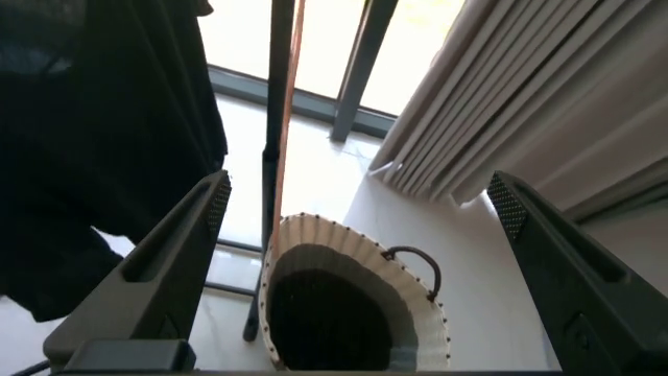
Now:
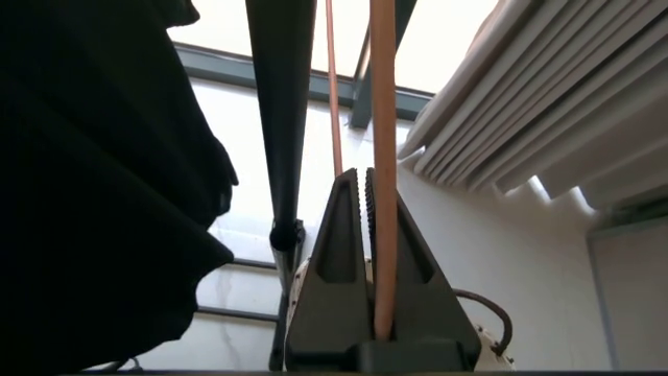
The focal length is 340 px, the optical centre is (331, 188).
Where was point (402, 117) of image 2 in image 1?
[375, 135]
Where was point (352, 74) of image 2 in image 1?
[335, 96]
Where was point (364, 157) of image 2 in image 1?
[343, 165]
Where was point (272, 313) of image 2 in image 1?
[250, 289]
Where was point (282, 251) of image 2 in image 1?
[270, 162]
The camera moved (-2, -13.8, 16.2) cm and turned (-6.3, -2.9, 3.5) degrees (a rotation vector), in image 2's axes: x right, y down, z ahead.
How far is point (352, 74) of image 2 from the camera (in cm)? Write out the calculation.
In image 1: (335, 96)
Lens distortion: small
Without the rotation = (335, 96) rotated by (6.3, 2.9, -3.5) degrees = (346, 54)
Parallax in y = 54 − 74 = -20 px
Pixels from centre = 54 − 188 = -134 px
Depth = (focal length × move down − pixels from centre × move ahead) / parallax = (340 × (-13.8) − (-134) × 16.2) / (-20) = (-4692 − (-2170.8)) / (-20) = -2521.2 / (-20) = 126.1 cm
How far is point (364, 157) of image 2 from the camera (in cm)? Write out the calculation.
In image 1: (343, 165)
Lens distortion: small
Without the rotation = (343, 165) rotated by (6.3, 2.9, -3.5) degrees = (358, 126)
Parallax in y = 126 − 157 = -31 px
Pixels from centre = 126 − 188 = -62 px
Depth = (focal length × move down − pixels from centre × move ahead) / parallax = (340 × (-13.8) − (-62) × 16.2) / (-31) = (-4692 − (-1004.4)) / (-31) = -3687.6 / (-31) = 119.0 cm
